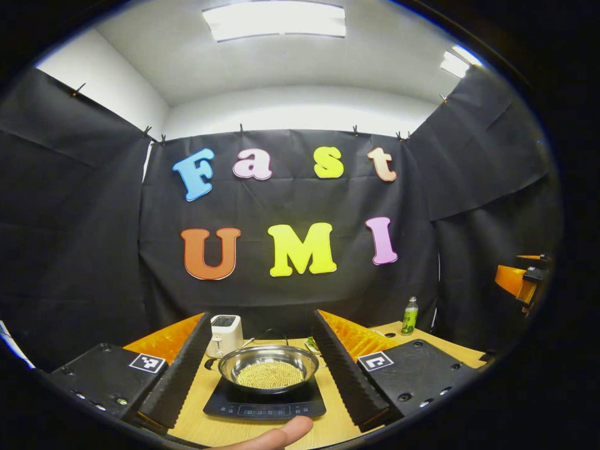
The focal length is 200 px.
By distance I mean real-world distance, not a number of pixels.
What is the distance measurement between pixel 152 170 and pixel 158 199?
250 millimetres

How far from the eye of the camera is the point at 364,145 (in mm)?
1245

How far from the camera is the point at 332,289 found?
36.76 inches

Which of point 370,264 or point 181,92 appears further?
point 181,92

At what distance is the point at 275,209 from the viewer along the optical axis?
1032mm

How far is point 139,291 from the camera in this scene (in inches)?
27.37

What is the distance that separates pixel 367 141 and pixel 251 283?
50.17 inches

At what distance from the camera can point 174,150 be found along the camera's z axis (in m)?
1.018

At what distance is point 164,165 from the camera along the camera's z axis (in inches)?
38.20

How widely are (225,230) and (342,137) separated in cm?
104.7

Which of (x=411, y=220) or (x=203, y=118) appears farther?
(x=203, y=118)

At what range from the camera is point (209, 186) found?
999mm

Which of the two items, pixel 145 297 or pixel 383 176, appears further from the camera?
pixel 383 176

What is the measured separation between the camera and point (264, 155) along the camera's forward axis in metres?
1.115

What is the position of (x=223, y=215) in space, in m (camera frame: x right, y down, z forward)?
(-0.391, -0.054, 0.970)

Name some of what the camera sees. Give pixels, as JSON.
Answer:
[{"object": "glossy cooktop", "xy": [265, 405]}]

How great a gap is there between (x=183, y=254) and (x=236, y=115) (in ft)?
5.490

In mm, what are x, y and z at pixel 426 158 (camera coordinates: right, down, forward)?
(944, -535, 1163)
